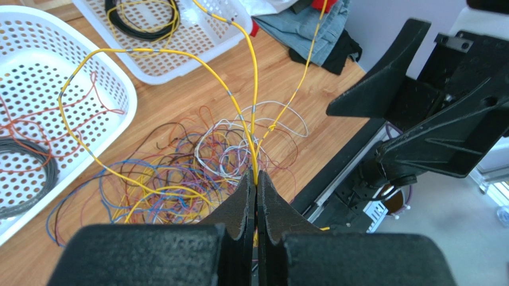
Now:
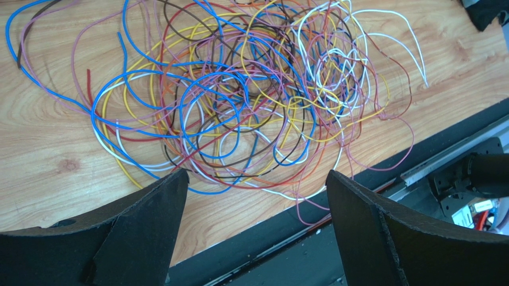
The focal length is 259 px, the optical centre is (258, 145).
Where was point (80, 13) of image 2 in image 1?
[78, 199]
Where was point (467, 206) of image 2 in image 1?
[375, 199]
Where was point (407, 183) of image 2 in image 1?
[319, 204]
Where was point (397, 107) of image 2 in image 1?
[293, 156]
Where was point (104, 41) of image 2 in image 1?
[95, 207]
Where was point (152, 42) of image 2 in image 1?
[121, 195]
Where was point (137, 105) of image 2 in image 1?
hidden
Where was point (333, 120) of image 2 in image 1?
hidden
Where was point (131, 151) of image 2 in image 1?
hidden
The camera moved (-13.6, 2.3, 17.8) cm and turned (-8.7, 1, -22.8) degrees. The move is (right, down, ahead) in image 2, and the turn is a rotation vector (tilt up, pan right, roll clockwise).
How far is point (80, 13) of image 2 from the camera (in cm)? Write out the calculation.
Match in image 1: (78, 199)
Lens distortion: small
With the camera's turn undone = (78, 199) rotated by (8.7, -1, 22.8) degrees = (72, 85)
Disparity in y = 85 - 13 = 72 px
Pixels from centre = 85 - 145 = -60 px
Depth = (focal length * move down - pixels from centre * move ahead) / disparity = (259 * 2.3 - (-60) * 17.8) / 72 = (595.7 - (-1068)) / 72 = 1663.7 / 72 = 23.1 cm
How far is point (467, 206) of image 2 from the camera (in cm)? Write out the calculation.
Match in image 1: (375, 199)
Lens distortion: small
With the camera's turn undone = (375, 199) rotated by (8.7, -1, 22.8) degrees = (345, 198)
Disparity in x = 345 - 467 = -122 px
Pixels from centre = 345 - 258 = 87 px
Depth = (focal length * move right - pixels from centre * move ahead) / disparity = (259 * (-13.6) - 87 * 17.8) / (-122) = (-3522.4 - 1548.6) / (-122) = -5071 / (-122) = 41.6 cm
